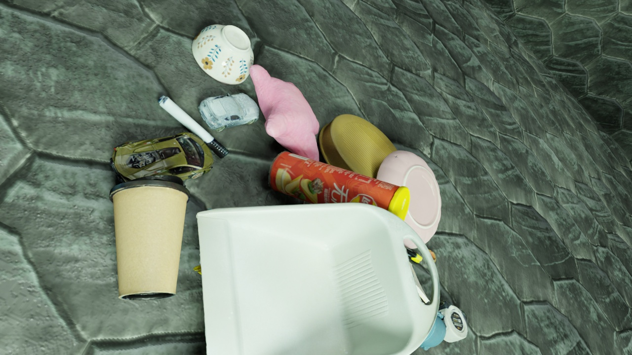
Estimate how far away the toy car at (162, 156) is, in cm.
62.6
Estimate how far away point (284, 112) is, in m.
0.773
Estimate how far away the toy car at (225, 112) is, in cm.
75.5
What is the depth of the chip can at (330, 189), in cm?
69.8
